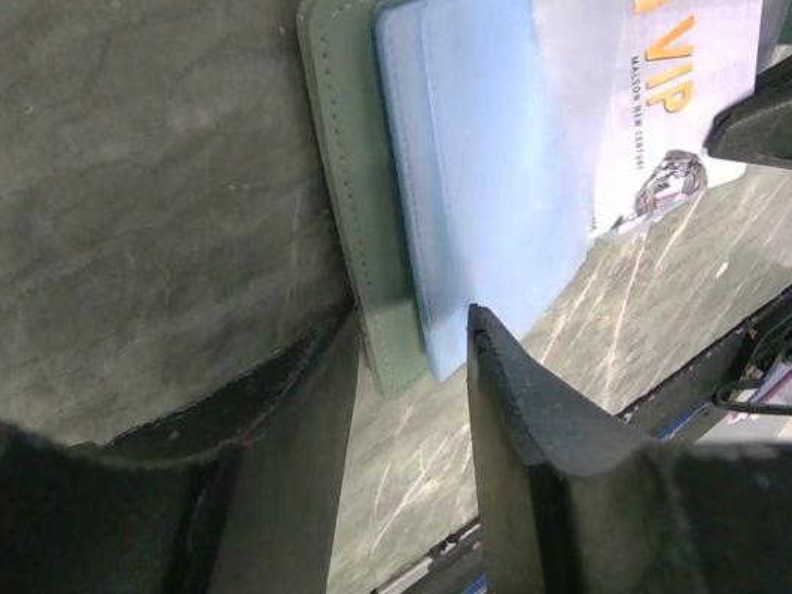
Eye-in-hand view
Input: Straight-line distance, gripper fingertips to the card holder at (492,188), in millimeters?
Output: 35 millimeters.
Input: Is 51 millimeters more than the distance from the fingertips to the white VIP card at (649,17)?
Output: No.
